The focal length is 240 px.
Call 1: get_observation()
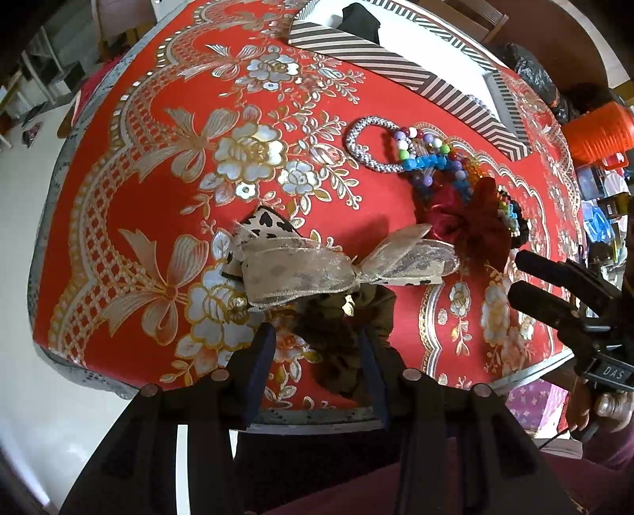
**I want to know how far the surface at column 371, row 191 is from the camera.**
17.0 cm or so.

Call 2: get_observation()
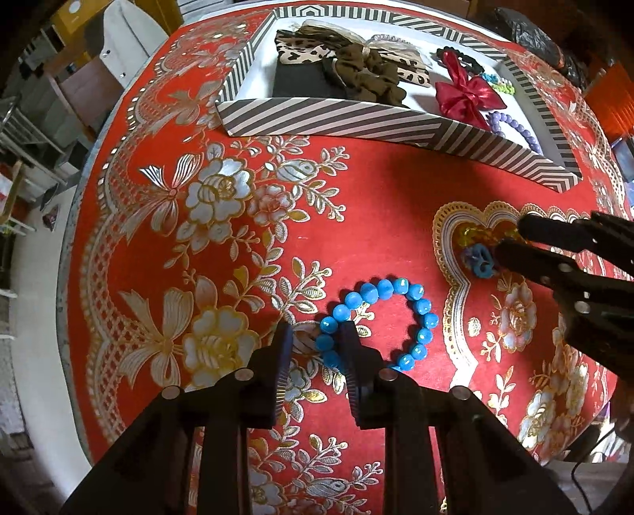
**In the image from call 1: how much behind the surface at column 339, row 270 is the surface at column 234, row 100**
Around 2.9 cm, I think.

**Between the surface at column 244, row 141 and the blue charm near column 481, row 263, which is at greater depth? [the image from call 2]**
The surface at column 244, row 141 is more distant.

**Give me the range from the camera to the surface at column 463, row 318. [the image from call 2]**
It's roughly 13.0 cm from the lens.

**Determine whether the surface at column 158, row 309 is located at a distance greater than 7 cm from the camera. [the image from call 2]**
yes

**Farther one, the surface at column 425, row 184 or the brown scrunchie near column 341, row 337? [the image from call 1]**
The surface at column 425, row 184 is the farther one.

